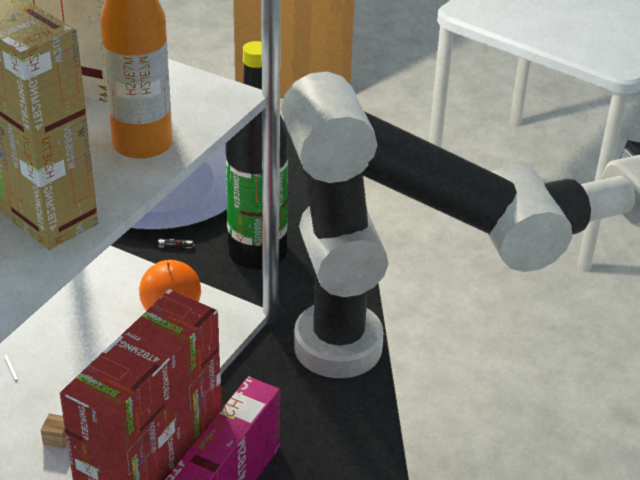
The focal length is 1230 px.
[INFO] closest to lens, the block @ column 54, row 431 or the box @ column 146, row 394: The box
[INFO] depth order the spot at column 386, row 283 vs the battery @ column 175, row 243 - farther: The spot at column 386, row 283
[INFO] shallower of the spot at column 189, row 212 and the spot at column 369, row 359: The spot at column 369, row 359
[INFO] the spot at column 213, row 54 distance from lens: 3.19 m
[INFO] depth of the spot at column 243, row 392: 1.28 m
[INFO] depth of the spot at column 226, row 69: 3.13 m
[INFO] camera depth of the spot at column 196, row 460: 1.21 m
